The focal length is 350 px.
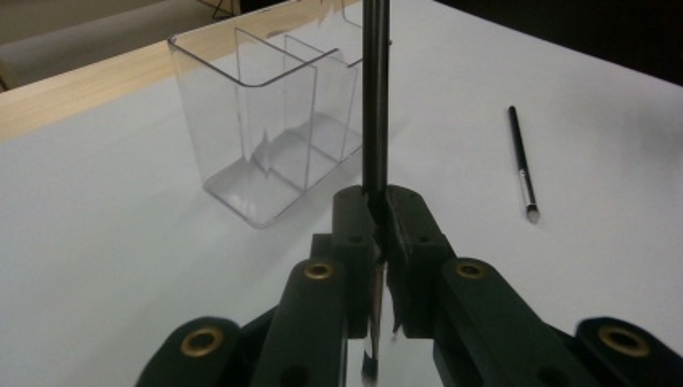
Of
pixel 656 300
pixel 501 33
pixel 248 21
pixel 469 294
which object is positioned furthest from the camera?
pixel 501 33

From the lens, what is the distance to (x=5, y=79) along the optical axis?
1.133m

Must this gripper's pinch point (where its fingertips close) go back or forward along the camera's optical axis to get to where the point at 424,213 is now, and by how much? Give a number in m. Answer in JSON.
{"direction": "back", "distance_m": 0.024}

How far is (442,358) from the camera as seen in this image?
2.90 inches

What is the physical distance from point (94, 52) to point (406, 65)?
1.529 metres

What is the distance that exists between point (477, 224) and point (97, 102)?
13.47 inches

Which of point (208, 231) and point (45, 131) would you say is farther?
point (45, 131)

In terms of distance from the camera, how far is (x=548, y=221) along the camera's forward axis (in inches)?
10.22

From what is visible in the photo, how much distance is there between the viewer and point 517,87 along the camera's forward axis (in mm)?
393

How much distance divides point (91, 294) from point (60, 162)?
0.359 feet

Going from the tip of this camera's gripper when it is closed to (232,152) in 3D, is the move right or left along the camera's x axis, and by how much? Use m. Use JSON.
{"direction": "left", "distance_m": 0.068}

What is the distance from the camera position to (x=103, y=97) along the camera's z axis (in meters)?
0.321

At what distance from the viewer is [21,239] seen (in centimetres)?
19.4

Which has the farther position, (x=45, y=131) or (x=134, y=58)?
(x=134, y=58)

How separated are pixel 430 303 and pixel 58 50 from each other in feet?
5.788

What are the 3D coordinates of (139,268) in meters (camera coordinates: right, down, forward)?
(-0.112, 0.041, 0.192)

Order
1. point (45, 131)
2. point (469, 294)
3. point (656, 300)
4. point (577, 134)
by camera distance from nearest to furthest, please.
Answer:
point (469, 294) < point (656, 300) < point (45, 131) < point (577, 134)

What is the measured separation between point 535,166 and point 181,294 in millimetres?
290

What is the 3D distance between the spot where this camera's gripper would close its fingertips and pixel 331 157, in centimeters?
13.8

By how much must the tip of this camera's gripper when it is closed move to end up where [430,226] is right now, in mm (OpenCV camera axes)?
(12, 0, -30)

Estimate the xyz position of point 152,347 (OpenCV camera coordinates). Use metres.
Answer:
(-0.091, 0.074, 0.166)

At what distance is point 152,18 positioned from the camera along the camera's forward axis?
1.621m

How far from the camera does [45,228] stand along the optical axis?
0.656ft

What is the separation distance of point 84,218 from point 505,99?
38.6 centimetres

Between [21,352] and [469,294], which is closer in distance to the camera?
[469,294]

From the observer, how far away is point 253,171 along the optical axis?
18.5cm

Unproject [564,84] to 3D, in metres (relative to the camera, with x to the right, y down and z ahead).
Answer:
(0.265, -0.130, 0.413)
